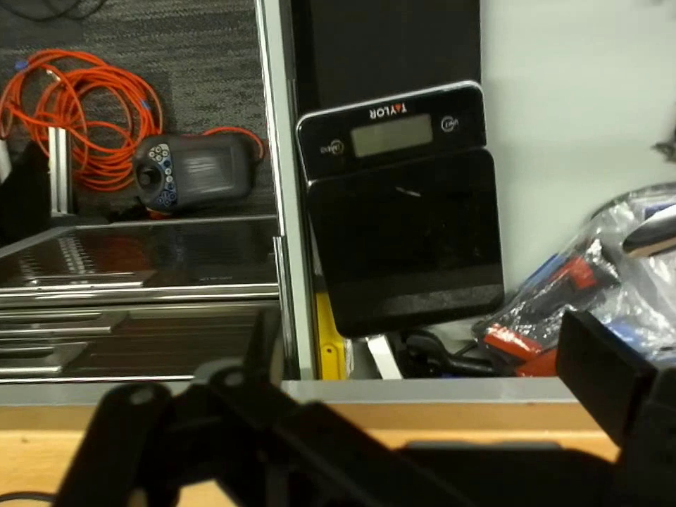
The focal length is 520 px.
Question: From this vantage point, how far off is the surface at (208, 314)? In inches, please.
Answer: 23.0

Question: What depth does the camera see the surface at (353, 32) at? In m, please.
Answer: 0.397

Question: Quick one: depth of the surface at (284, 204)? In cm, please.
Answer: 41.3

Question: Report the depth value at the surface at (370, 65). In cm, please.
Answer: 40.5

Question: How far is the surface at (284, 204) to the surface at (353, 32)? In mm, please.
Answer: 142

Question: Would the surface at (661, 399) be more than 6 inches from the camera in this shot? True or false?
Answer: false

